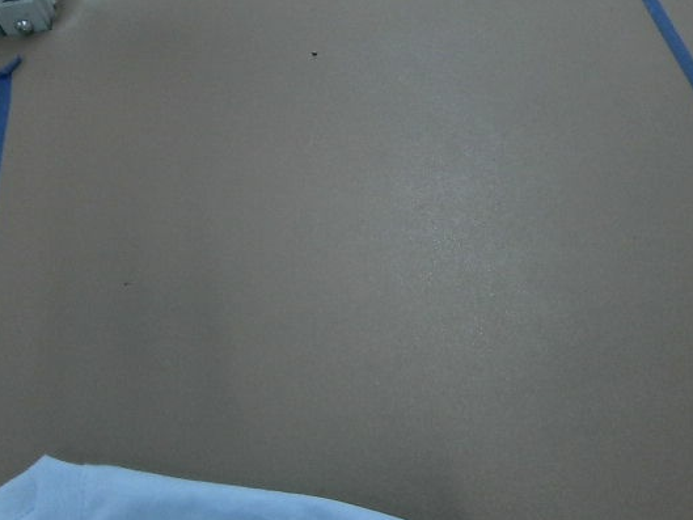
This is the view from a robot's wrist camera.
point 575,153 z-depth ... 0.323 metres
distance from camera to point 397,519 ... 0.234 metres
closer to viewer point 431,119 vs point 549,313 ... Point 549,313
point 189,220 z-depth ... 0.316 metres
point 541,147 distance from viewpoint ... 0.326 metres
